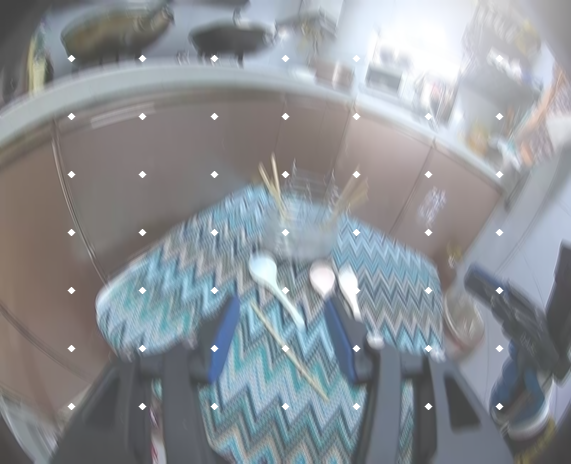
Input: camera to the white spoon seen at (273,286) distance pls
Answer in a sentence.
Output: The camera sees the white spoon seen at (273,286) at a depth of 14.6 in.
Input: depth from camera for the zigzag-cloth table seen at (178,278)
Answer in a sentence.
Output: From the lens, the zigzag-cloth table seen at (178,278) is about 13.6 in away.
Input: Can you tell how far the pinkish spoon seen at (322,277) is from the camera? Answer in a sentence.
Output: The distance between the camera and the pinkish spoon seen at (322,277) comes out to 15.5 in.
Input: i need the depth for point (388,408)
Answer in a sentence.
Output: The z-distance from the camera to point (388,408) is 1.7 in.
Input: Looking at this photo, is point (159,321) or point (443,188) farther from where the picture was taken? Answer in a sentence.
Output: Measured from the camera, the farther of point (159,321) and point (443,188) is point (443,188).
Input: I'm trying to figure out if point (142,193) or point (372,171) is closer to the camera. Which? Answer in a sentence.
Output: From the camera's viewpoint, the closer of point (142,193) and point (372,171) is point (142,193).
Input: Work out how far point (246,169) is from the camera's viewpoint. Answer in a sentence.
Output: Point (246,169) appears at a camera distance of 22.6 in.
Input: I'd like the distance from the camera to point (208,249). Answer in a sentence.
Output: Relative to the camera, point (208,249) sits at a depth of 16.3 in.
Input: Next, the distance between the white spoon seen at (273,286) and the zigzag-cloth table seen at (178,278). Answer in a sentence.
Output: Measured point to point, the white spoon seen at (273,286) and the zigzag-cloth table seen at (178,278) are 6.5 in apart.
